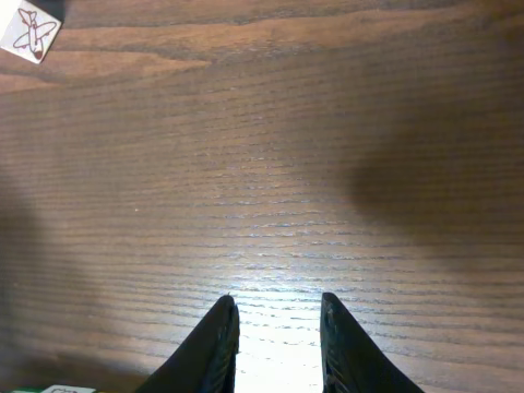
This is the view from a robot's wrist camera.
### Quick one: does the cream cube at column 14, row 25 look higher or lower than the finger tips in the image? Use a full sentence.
In the image, the cream cube at column 14, row 25 appears higher than the finger tips.

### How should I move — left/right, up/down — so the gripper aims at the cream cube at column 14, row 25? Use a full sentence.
To face the cream cube at column 14, row 25 head-on, the hand should translate 14.3 centimetres left and 7.6 centimetres up.

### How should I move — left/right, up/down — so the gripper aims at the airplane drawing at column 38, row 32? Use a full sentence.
To face the airplane drawing at column 38, row 32 head-on, the hand should translate 14.0 centimetres left and 7.3 centimetres up.

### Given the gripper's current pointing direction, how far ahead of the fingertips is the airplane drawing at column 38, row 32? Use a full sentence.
For the fingertips to be even with the airplane drawing at column 38, row 32, the arm must advance 15.7 centimetres.

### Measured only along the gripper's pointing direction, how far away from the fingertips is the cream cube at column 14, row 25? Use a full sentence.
Along where the gripper points, the separation between its tips and the cream cube at column 14, row 25 is 14.3 centimetres.

